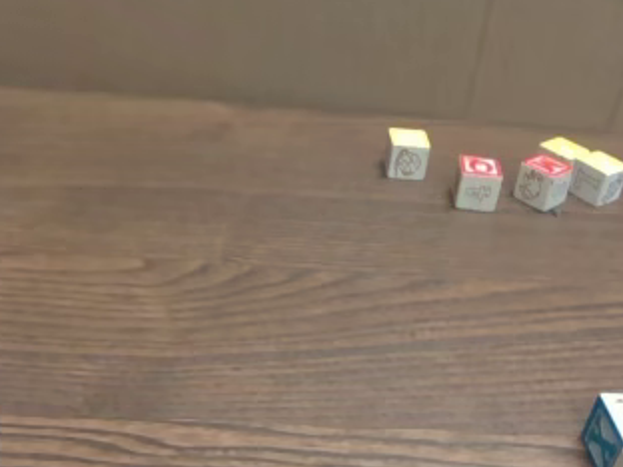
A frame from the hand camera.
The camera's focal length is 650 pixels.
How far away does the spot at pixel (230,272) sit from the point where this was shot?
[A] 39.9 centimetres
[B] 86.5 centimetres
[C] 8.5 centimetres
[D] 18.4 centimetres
[A]
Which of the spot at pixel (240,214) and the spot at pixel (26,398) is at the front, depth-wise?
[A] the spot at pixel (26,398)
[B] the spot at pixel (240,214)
[A]
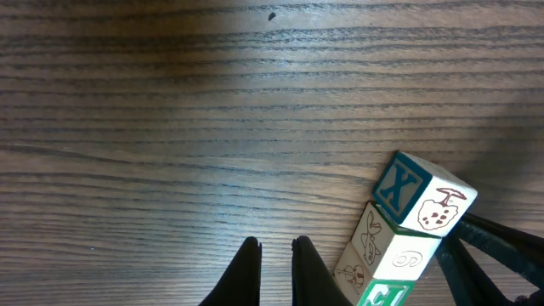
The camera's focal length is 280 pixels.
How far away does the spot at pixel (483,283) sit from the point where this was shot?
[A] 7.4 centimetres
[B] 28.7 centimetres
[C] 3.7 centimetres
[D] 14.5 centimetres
[D]
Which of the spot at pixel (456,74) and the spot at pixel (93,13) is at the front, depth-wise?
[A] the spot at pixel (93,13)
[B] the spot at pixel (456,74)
[A]
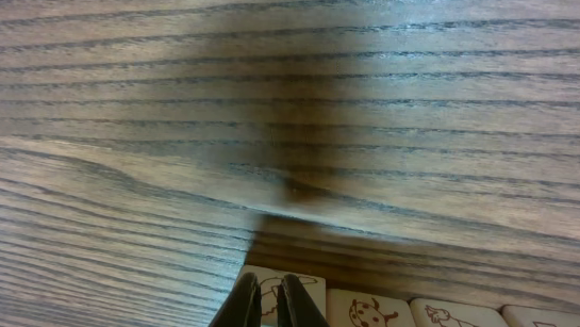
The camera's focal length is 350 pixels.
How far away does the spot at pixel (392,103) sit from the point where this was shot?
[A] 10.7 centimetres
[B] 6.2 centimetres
[A]
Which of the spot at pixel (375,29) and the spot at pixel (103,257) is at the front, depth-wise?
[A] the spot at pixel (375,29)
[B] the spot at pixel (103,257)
[A]
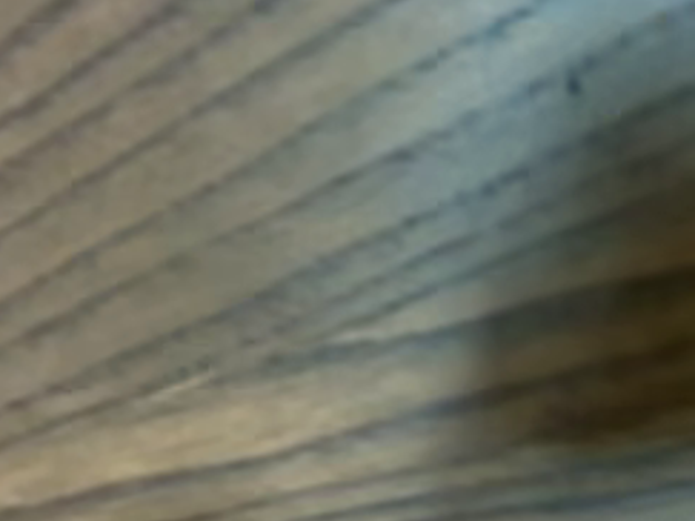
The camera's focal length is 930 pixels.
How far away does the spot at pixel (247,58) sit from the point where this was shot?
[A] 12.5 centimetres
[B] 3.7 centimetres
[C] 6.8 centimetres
[A]
